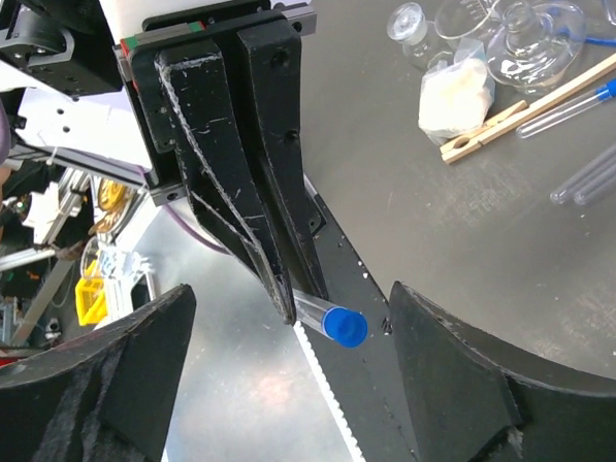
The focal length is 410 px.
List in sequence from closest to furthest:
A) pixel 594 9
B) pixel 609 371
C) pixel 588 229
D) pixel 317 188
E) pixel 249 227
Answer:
1. pixel 249 227
2. pixel 609 371
3. pixel 588 229
4. pixel 594 9
5. pixel 317 188

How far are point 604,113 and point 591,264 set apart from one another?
0.431 feet

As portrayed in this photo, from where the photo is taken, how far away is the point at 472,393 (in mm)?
81

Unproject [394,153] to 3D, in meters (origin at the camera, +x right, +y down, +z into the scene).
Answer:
(0.104, -0.094, 0.489)

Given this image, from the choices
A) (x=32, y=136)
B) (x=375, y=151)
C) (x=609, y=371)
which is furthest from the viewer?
(x=375, y=151)

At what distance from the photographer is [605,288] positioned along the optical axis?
1.051 ft

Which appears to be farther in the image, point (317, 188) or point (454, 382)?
point (317, 188)

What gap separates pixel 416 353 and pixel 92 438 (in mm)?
84

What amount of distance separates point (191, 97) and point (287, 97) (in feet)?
0.125

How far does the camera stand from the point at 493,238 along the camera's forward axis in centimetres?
38.8

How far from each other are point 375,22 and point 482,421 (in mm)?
589

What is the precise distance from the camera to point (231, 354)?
1.968ft

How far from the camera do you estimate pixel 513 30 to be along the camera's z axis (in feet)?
1.134

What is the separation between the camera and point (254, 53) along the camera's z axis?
0.471 ft

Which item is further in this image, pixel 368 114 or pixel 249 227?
pixel 368 114

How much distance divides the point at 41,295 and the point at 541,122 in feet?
11.301

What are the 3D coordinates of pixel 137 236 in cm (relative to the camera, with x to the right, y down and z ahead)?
(-38.5, 1.3, 90.6)

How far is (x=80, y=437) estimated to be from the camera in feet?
0.231

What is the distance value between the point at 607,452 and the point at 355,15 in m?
0.642

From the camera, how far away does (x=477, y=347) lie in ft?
0.293

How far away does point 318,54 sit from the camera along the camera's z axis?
2.072 feet

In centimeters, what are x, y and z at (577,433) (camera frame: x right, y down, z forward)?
(3.6, 2.7, 5.3)

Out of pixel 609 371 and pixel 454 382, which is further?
pixel 609 371
